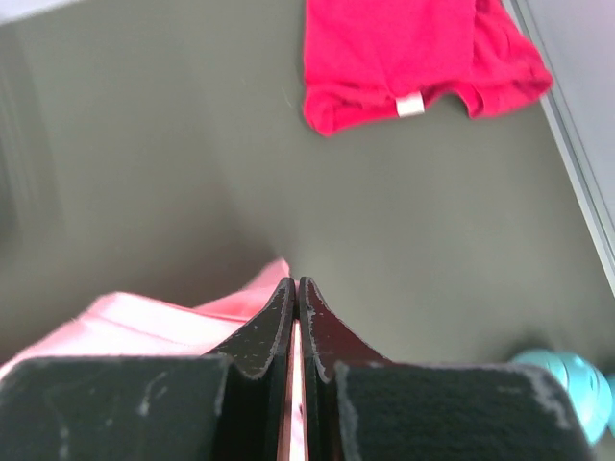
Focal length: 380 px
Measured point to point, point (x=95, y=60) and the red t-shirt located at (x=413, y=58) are 33.5 cm apart.
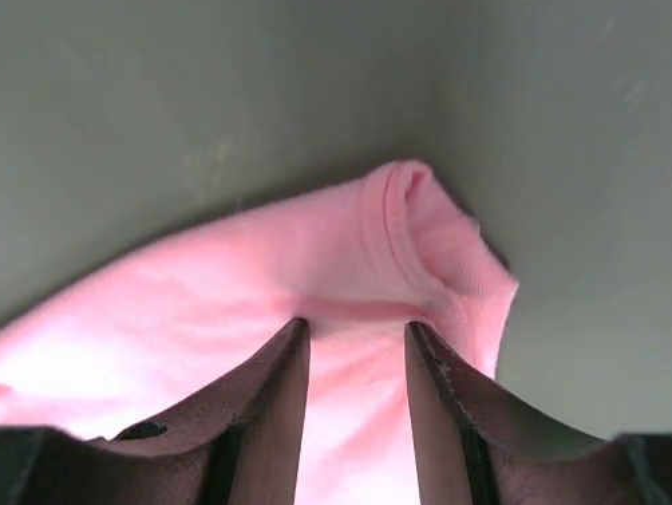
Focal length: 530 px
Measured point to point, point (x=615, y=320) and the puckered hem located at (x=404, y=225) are 6.1 cm apart.
